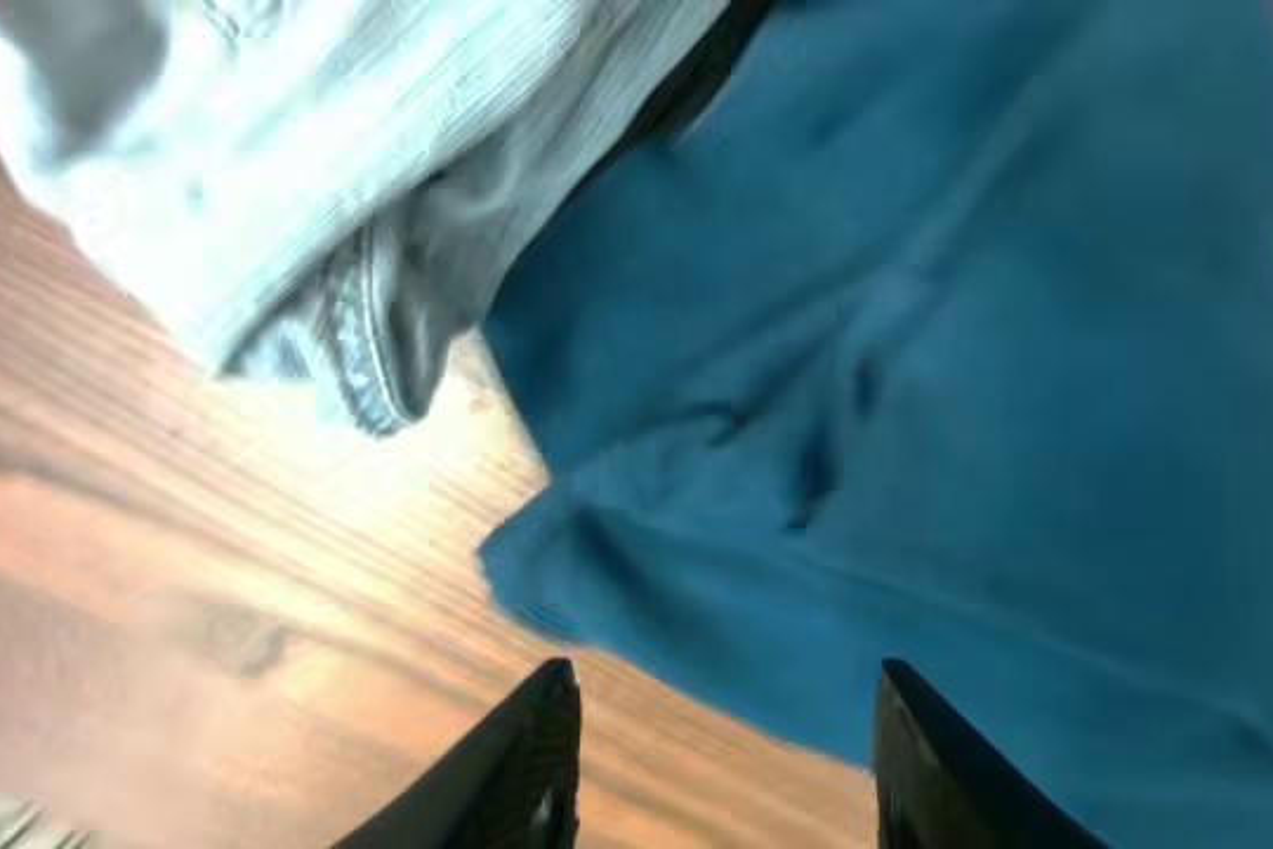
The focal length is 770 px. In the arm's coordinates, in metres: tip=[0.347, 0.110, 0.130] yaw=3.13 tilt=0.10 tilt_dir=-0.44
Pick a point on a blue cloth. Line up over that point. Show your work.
Blue cloth: at (979, 416)
Spot straight below the gripper: (774, 349)
Error right in the image ~ 0.061 m
Error up in the image ~ -0.017 m
Image right, in the arm's axes = (cos(yaw), sin(yaw)) = (cos(3.13), sin(3.13)) = (-1.000, 0.012)
Image up, in the arm's axes = (-sin(yaw), cos(yaw)) = (-0.012, -1.000)
Move = error right * image right + error up * image up = 0.061 * (-1.000, 0.012) + (-0.017) * (-0.012, -1.000) = (-0.061, 0.018) m
Goal = tip + move = (0.347, 0.110) + (-0.061, 0.018) = (0.286, 0.128) m
Length of the move = sqrt((-0.061)**2 + 0.018**2) = 0.064 m
Lined up to begin with (within 0.02 m)? 0.064 >= 0.02, so no
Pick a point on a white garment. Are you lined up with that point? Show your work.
White garment: at (229, 133)
Spot straight below the gripper: (774, 349)
Error right in the image ~ -0.094 m
Error up in the image ~ 0.062 m
Image right, in the arm's axes = (cos(yaw), sin(yaw)) = (cos(3.13), sin(3.13)) = (-1.000, 0.012)
Image up, in the arm's axes = (-sin(yaw), cos(yaw)) = (-0.012, -1.000)
Move = error right * image right + error up * image up = -0.094 * (-1.000, 0.012) + 0.062 * (-0.012, -1.000) = (0.093, -0.063) m
Goal = tip + move = (0.347, 0.110) + (0.093, -0.063) = (0.440, 0.047) m
Length of the move = sqrt(0.093**2 + (-0.063)**2) = 0.112 m
Lined up (within 0.02 m)? 0.112 >= 0.02, so no
